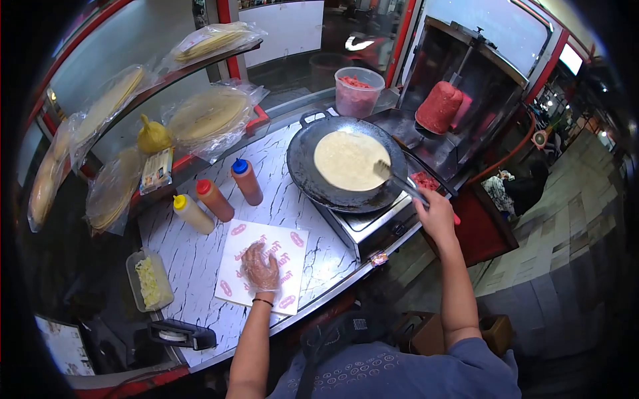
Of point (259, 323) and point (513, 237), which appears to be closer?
point (259, 323)

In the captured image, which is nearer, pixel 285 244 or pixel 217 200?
pixel 217 200

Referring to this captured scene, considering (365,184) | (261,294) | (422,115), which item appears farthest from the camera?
(422,115)

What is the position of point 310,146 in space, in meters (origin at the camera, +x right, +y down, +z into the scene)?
(-0.049, -0.172, 0.563)

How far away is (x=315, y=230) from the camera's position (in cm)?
61.6

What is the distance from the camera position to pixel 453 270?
35.6cm

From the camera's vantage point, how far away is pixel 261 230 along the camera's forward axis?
1.966 ft

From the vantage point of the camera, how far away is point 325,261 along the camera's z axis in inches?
22.97

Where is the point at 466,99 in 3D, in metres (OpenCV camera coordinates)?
(0.528, -0.409, 0.562)

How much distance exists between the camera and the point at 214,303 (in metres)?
0.495

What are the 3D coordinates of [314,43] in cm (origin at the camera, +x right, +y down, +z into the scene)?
(-4.7, -59.5, 56.6)

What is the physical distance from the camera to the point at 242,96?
0.426 meters

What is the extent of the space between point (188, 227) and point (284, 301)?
1.352 feet

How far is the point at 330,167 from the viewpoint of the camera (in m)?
0.545

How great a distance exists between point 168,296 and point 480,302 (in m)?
2.102

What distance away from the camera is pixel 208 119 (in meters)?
0.398

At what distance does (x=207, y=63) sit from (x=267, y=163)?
48.6 centimetres

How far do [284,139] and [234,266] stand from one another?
1.681ft

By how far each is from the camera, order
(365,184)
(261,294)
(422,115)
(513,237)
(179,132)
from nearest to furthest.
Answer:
(179,132) < (261,294) < (365,184) < (422,115) < (513,237)

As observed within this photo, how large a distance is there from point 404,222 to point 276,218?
1.264 feet

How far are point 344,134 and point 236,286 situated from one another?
1.834 feet

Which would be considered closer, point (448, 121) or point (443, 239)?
point (443, 239)

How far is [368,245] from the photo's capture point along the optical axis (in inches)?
20.70
